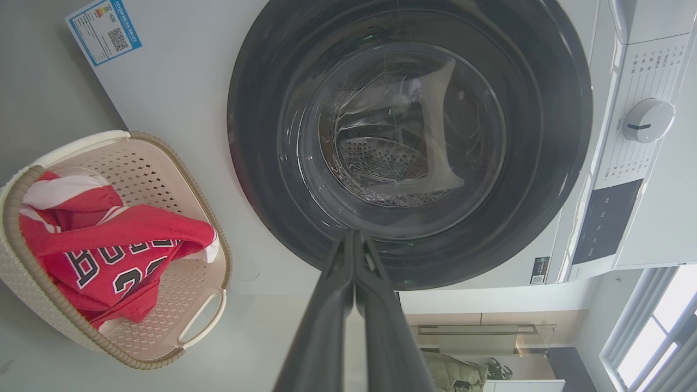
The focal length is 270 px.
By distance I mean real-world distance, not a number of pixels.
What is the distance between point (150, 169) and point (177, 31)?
0.18 meters

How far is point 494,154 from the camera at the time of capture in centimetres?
37.6

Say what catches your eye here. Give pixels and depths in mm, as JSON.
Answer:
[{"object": "bare perforated drum", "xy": [381, 158], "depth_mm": 418}]

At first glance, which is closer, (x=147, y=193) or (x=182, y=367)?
(x=147, y=193)

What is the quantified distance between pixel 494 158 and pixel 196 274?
0.49 meters

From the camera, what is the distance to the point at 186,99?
0.38 m

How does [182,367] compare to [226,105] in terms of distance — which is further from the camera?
[182,367]

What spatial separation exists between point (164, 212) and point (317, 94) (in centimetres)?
24.9

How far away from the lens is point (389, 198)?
1.461 ft

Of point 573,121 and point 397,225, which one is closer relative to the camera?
point 573,121

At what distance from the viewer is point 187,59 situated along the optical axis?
351 millimetres

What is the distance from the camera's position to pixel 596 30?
11.36 inches

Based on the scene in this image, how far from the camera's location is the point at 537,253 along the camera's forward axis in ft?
1.55

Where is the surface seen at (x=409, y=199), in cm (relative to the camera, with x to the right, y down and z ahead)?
(9.9, -1.7, 44.0)

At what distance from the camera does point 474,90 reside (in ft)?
1.11

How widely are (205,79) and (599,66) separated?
509 millimetres

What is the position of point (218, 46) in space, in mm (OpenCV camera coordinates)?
(-172, -214, 338)

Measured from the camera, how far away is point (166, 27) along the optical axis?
33.6 cm
